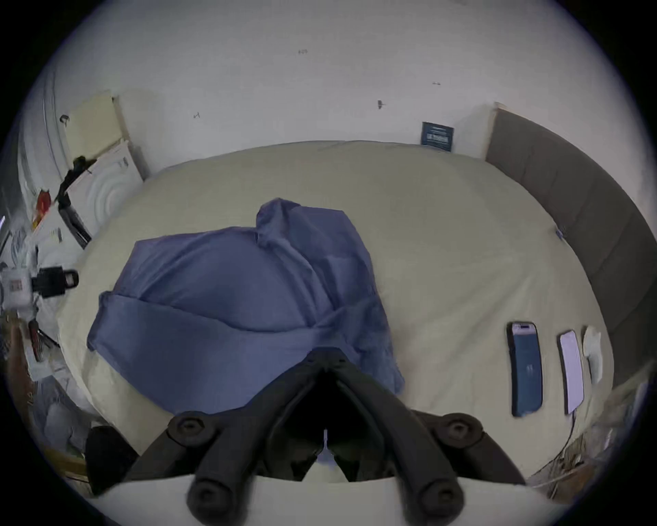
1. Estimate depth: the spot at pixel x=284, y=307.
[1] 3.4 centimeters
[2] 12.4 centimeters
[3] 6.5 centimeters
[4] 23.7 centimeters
[4]
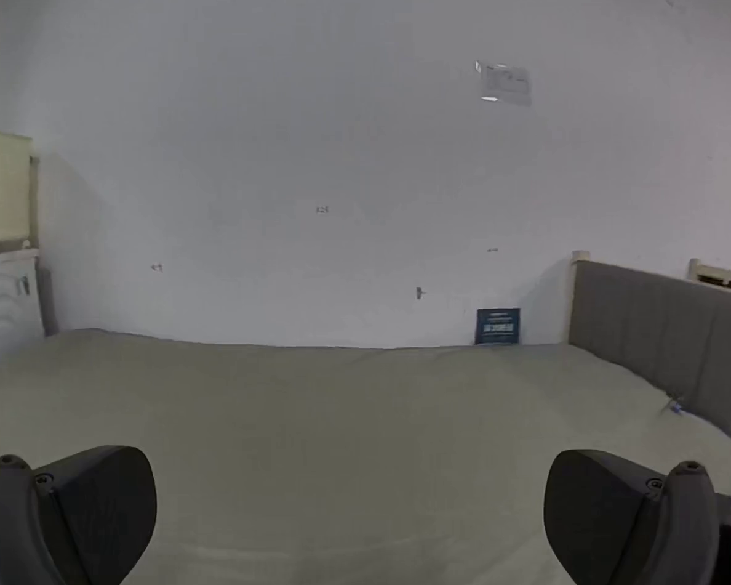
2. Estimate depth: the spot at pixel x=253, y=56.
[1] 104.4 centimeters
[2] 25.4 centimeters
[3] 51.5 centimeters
[1]
